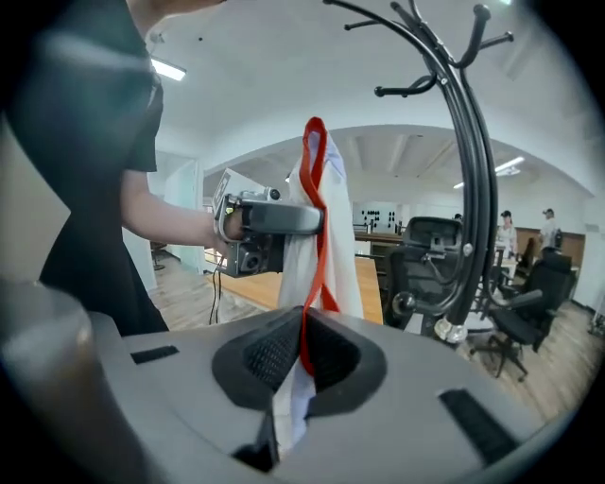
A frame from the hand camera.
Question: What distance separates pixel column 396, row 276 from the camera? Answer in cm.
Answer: 73 centimetres

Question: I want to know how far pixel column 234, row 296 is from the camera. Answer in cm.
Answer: 71 centimetres

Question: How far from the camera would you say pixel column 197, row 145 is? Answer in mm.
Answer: 2087 millimetres

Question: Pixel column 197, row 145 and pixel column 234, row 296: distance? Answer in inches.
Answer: 121 inches

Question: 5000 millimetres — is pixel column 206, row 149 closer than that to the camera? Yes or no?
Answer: yes

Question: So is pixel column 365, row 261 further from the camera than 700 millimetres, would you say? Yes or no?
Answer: yes

